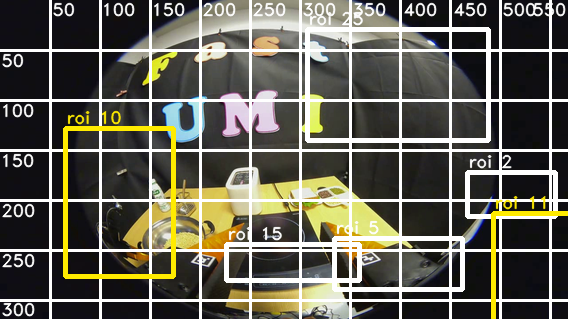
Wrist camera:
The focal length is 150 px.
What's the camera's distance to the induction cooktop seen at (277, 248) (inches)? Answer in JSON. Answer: {"answer_in": 12.9}
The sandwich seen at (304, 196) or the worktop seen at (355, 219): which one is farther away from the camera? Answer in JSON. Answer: {"answer": "sandwich"}
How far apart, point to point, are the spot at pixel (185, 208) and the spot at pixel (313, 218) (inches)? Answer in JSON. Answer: {"answer_in": 22.8}
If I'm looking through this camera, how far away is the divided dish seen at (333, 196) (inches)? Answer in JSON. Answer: {"answer_in": 24.8}
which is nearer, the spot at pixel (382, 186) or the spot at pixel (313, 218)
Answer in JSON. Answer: {"answer": "spot at pixel (313, 218)"}
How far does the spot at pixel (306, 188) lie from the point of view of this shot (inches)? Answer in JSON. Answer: {"answer_in": 27.4}
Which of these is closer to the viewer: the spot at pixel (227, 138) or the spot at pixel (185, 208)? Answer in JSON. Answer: {"answer": "spot at pixel (185, 208)"}
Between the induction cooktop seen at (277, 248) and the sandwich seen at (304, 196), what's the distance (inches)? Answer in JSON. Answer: {"answer_in": 12.4}
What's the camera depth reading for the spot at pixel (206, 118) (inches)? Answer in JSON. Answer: {"answer_in": 30.4}
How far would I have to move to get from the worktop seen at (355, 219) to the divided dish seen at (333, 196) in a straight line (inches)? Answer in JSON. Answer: {"answer_in": 7.2}
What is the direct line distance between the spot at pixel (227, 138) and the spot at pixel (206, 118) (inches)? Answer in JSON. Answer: {"answer_in": 8.2}
